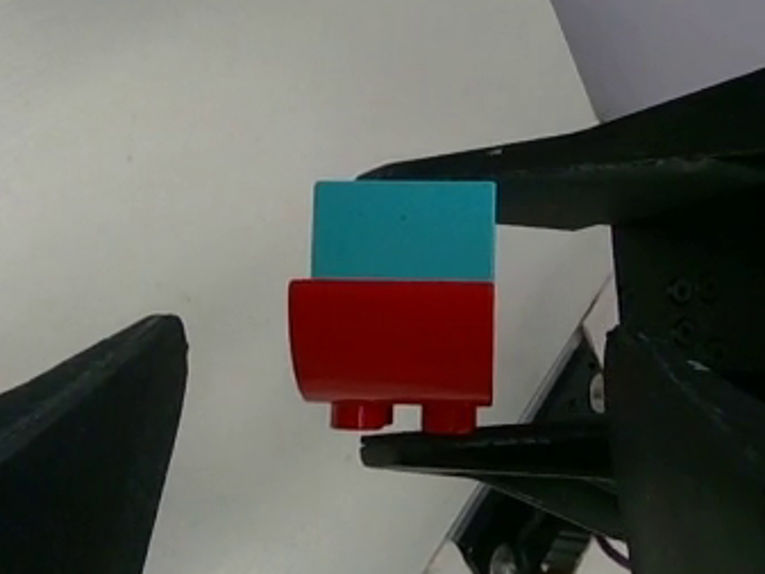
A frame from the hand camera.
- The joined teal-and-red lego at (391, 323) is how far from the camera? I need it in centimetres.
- About 14.4 cm from the camera.
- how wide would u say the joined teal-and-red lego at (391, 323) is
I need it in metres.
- Somewhere near 0.033 m.
